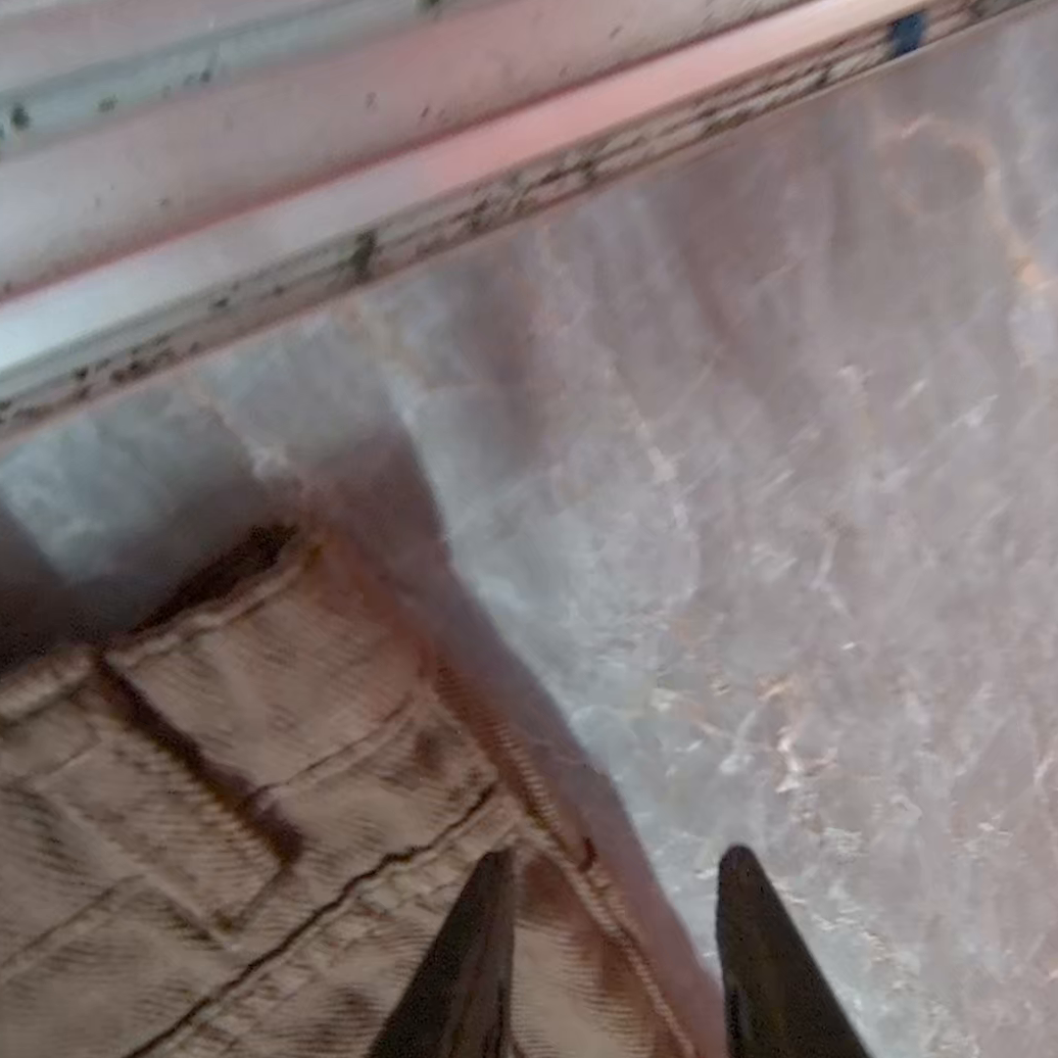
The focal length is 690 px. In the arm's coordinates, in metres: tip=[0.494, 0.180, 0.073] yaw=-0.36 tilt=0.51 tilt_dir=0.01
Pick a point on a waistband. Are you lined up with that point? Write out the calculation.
Waistband: at (68, 844)
Going straight down, the gripper lands at: (479, 681)
Error right in the picture ~ -0.065 m
Error up in the picture ~ 0.003 m
Picture right, in the arm's axes = (cos(yaw), sin(yaw)) = (cos(-0.36), sin(-0.36)) = (0.936, -0.352)
Picture up, in the arm's axes = (-sin(yaw), cos(yaw)) = (0.352, 0.936)
Move = error right * picture right + error up * picture up = -0.065 * (0.936, -0.352) + 0.003 * (0.352, 0.936) = (-0.060, 0.026) m
Target = tip + move = (0.494, 0.180) + (-0.060, 0.026) = (0.434, 0.206) m
Distance to move = sqrt((-0.060)**2 + 0.026**2) = 0.065 m
Lined up (within 0.02 m)? 0.065 >= 0.02, so no
